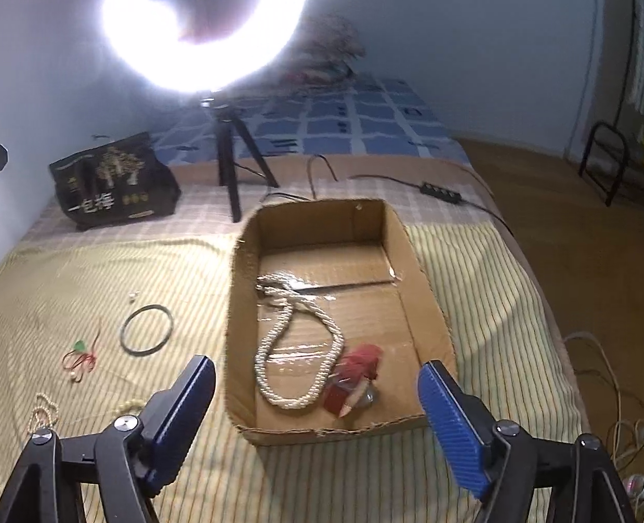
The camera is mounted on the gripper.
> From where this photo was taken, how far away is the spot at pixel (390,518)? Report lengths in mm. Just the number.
184
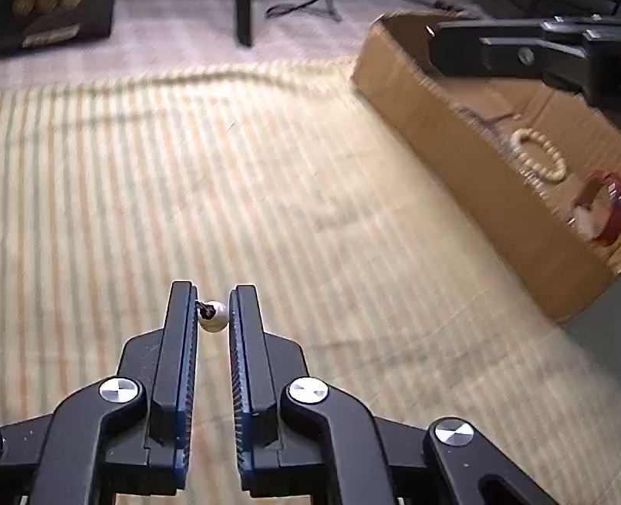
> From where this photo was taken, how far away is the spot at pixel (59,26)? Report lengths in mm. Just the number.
307
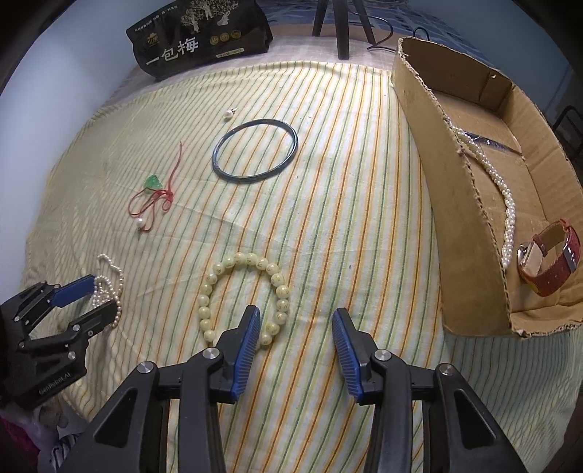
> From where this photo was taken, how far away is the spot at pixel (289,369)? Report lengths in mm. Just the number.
117
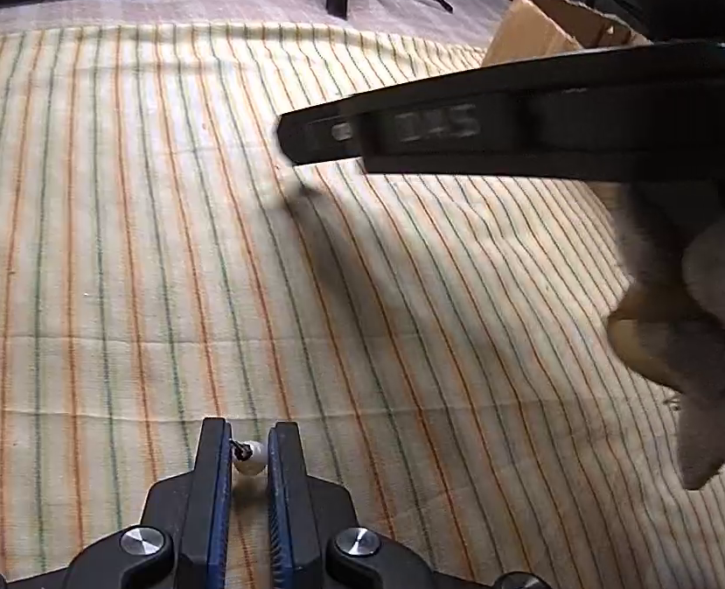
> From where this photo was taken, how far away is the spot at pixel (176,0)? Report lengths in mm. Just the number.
276
